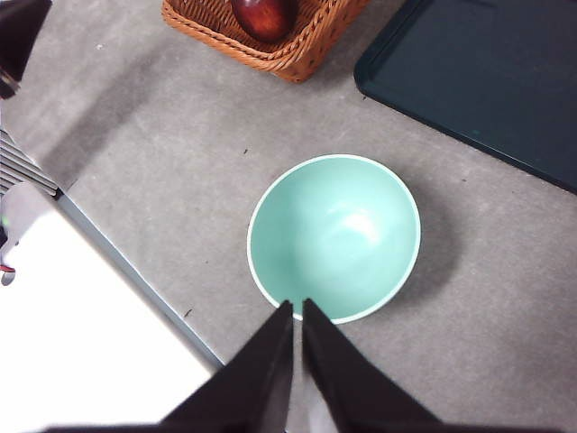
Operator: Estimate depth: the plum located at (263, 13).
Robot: That's 38.8 cm.
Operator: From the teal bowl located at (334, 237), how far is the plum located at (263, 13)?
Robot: About 22.6 cm, straight-line.
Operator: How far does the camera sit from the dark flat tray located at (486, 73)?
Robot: The camera is 33.8 cm from the dark flat tray located at (486, 73).
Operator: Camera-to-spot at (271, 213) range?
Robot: About 30.8 cm.
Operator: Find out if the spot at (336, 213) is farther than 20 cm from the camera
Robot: yep
